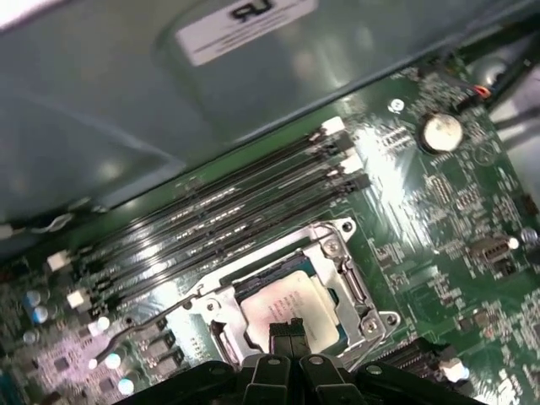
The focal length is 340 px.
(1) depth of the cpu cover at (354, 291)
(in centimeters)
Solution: Roughly 17.3 cm.
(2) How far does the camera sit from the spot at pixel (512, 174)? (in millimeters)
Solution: Roughly 180 mm.
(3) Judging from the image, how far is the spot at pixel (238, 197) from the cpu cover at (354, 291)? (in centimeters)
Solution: Roughly 7.8 cm.
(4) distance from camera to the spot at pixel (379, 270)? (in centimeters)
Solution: Roughly 17.9 cm.
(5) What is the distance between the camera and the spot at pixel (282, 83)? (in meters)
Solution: Roughly 0.117 m.
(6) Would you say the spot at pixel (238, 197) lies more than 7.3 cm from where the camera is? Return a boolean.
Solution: True
